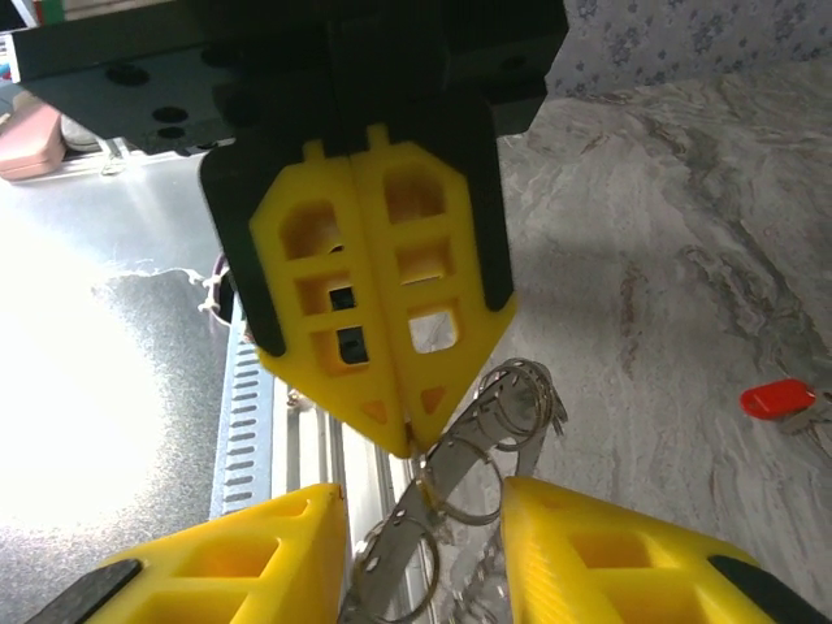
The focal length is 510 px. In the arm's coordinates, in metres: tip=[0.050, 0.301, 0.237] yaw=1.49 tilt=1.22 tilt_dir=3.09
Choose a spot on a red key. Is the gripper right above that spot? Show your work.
Red key: pixel (776, 395)
Where the gripper would land: (426, 519)
Offset right in the image ≈ 0.223 m
Offset up in the image ≈ 0.155 m
Image right, in the arm's axes = (cos(yaw), sin(yaw)) = (cos(1.49), sin(1.49)) = (0.081, 0.997)
Image up, in the arm's axes = (-sin(yaw), cos(yaw)) = (-0.997, 0.081)
Move = offset right × image right + offset up × image up = 0.223 × (0.081, 0.997) + 0.155 × (-0.997, 0.081) = (-0.136, 0.235) m
Goal = tip + move = (0.050, 0.301) + (-0.136, 0.235) = (-0.086, 0.536) m
Length of the move = √((-0.136)² + 0.235²) = 0.272 m
Lined up (within 0.02 m)? 0.272 ≥ 0.02, so no
